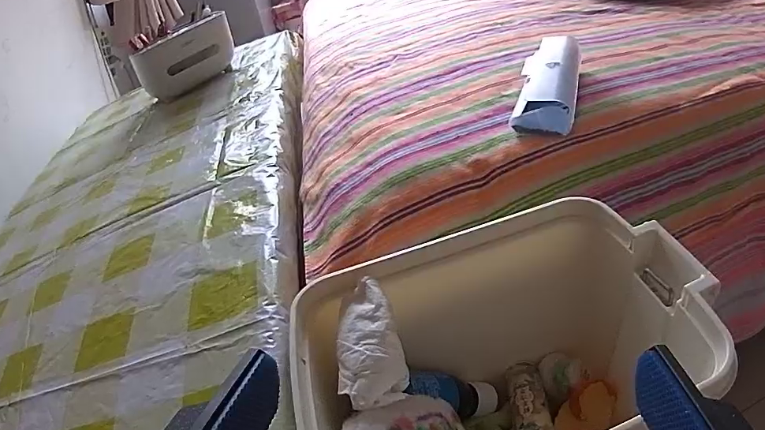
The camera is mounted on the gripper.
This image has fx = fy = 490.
Question: A curtain drawn sideways across the camera's view hides the pale printed bottle seen at x=531, y=409 sooner than the white storage caddy. Was it drawn from the right or left?
Answer: right

Question: Under the rule 'ignore the pale printed bottle seen at x=531, y=409 unless it is the farther of it and the white storage caddy from the lens', is the pale printed bottle seen at x=531, y=409 ignored?
Answer: yes

Question: Told to pick the object farther left in the photo, which should the robot choose: the crumpled white tissue wad or the white storage caddy?
Answer: the white storage caddy

Question: If you swept your eyes up from the bottom edge of the picture, which of the crumpled white tissue wad or the pale printed bottle seen at x=531, y=409 would you come to first?
Answer: the pale printed bottle

Question: Turning the photo upside down by flipping it top to bottom, on which side would the pale printed bottle seen at x=531, y=409 appear, left or right?
Answer: right

Question: Would the crumpled white tissue wad need a longer hook than the white storage caddy to pull it in to the camera?
Answer: no

